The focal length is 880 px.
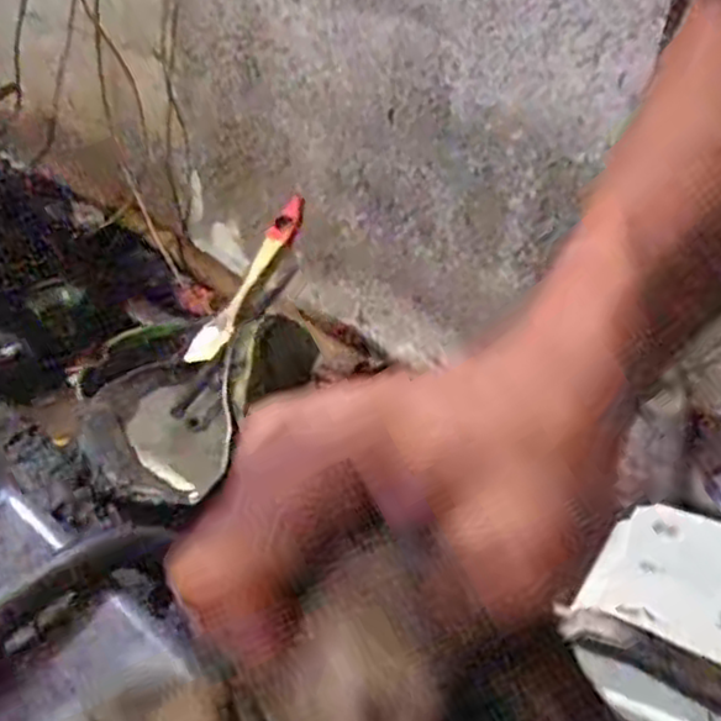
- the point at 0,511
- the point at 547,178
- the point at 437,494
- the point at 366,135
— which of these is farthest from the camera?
the point at 366,135

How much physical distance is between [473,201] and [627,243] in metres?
1.205

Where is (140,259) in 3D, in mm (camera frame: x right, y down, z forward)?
(-548, -250, 2162)

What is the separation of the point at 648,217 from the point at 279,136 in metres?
1.531

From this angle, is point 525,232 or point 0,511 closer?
point 0,511

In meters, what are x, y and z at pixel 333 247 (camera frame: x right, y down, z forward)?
(-0.051, -0.210, 1.647)

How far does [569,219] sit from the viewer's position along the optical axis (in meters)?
1.356

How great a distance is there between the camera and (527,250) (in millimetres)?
1413

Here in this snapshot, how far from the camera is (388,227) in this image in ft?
5.188

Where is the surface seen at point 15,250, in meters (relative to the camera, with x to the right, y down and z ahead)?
(-0.851, -0.273, 2.124)

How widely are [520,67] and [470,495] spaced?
1215 mm

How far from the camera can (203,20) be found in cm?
159.4

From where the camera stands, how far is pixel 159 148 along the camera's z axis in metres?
1.806

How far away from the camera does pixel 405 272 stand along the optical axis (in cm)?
161.2

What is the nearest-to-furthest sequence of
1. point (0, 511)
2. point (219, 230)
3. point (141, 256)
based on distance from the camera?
point (0, 511)
point (219, 230)
point (141, 256)

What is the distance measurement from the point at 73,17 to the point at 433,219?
1.021m

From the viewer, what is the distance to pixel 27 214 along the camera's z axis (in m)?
2.055

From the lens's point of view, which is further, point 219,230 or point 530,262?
point 219,230

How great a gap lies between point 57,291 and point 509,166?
3.105 feet

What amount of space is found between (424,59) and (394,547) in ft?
4.230

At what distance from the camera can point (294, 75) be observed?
165.0cm

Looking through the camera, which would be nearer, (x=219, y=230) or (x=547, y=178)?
(x=547, y=178)

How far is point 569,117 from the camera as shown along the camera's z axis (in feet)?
4.232
